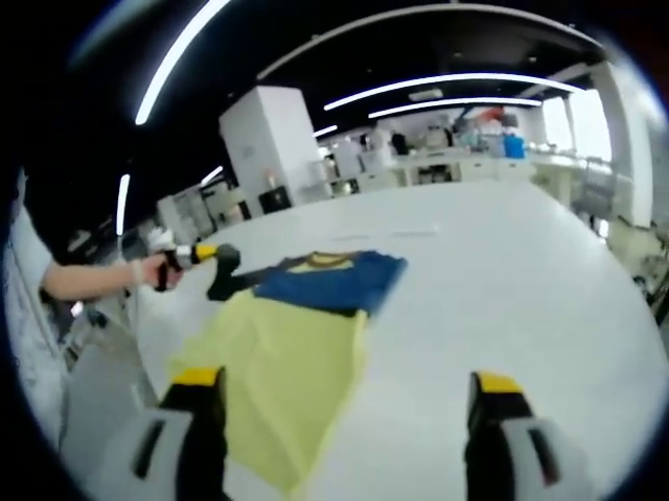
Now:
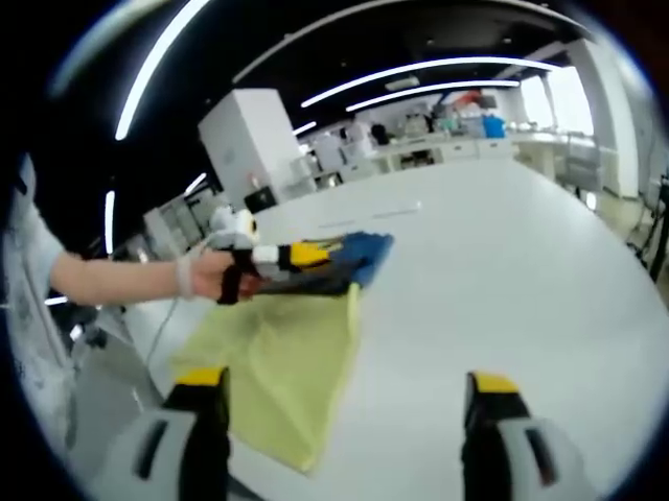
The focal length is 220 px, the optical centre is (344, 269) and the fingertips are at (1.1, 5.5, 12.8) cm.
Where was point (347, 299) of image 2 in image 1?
[354, 320]
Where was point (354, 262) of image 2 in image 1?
[365, 283]
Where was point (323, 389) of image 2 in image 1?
[320, 415]
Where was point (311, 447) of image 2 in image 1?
[302, 473]
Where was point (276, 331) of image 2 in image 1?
[277, 347]
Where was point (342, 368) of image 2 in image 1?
[342, 395]
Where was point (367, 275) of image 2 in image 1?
[377, 298]
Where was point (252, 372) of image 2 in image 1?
[249, 387]
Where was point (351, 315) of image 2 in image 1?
[357, 338]
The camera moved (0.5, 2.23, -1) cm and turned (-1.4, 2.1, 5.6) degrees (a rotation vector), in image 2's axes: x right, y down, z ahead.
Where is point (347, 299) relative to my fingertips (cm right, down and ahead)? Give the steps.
Same point in image 1: (354, 320)
Lens distortion: too large to triangulate
Depth by eye ≈ 30.6 cm
Right of the camera = (x − centre x) × depth ÷ focal length = (347 − 344) × 30.6 ÷ 220 = 0.4 cm
Down from the camera = (y − centre y) × depth ÷ focal length = (299 − 269) × 30.6 ÷ 220 = 4.2 cm
From the fingertips = (right, down, depth) − fingertips = (0.4, 4.2, 30.6) − (1.1, 5.5, 12.8) = (-0.7, -1.3, 17.8) cm
Between the fingers? no
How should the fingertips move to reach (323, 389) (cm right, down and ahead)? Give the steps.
Same point in image 1: (320, 415)
Lens distortion: too large to triangulate
Depth by eye ≈ 19.5 cm
Right of the camera ≈ -2.1 cm
Down from the camera ≈ 12.0 cm
From the fingertips = (right, down, depth) − fingertips = (-2.1, 12.0, 19.5) − (1.1, 5.5, 12.8) = (-3.2, 6.5, 6.7) cm
Between the fingers? no
